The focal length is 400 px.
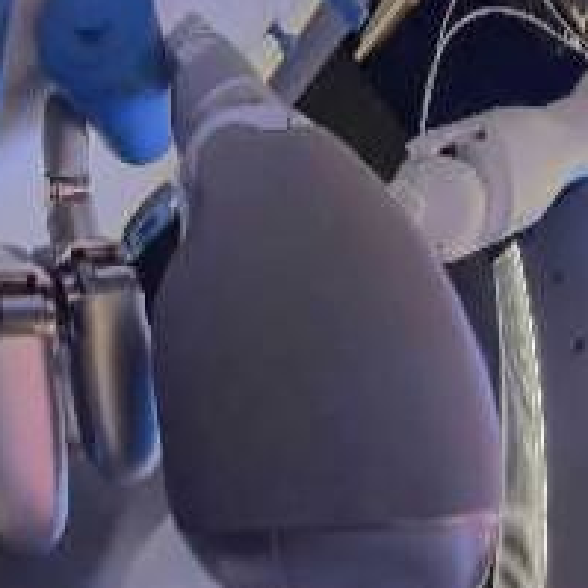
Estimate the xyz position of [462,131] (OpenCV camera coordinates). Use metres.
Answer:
(0.189, -0.130, 0.413)

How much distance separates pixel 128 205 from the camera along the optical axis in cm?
29.3

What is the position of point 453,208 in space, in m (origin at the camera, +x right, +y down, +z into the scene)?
(0.160, -0.061, 0.389)

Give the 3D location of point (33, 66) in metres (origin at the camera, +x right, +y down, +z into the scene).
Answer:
(-0.077, -0.055, 0.094)

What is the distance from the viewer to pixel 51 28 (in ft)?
0.270

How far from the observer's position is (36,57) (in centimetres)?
9.1

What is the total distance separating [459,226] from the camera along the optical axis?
0.395 meters

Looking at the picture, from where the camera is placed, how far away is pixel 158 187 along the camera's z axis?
334 mm

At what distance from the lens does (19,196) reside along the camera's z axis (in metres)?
0.139

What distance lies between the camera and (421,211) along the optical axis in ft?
1.261

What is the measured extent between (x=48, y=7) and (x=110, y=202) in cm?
18.2

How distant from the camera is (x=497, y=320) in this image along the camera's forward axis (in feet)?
9.862

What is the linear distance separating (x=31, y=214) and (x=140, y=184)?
12.8cm

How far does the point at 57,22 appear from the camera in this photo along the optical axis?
3.25 inches
